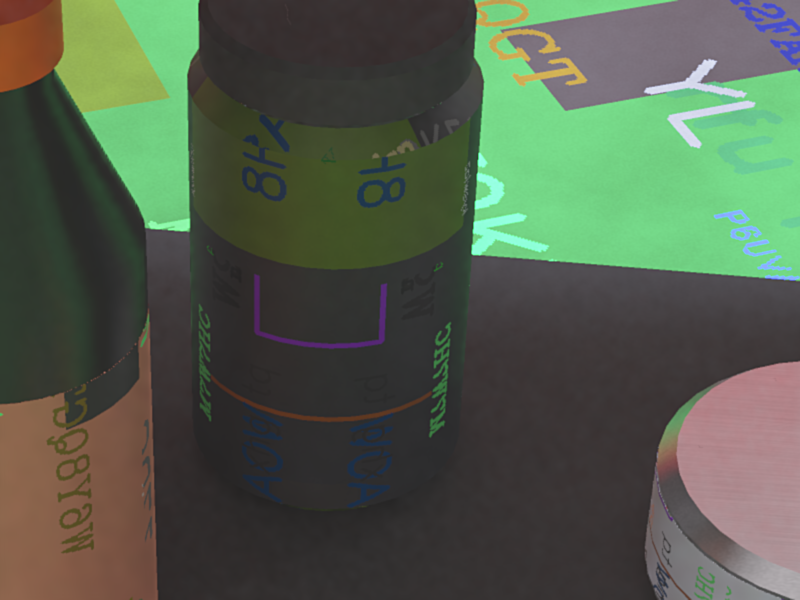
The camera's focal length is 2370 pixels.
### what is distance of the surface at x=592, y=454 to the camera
58.8 centimeters

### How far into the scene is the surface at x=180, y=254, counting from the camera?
64.8 centimeters

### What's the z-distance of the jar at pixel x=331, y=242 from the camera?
51.2 centimeters

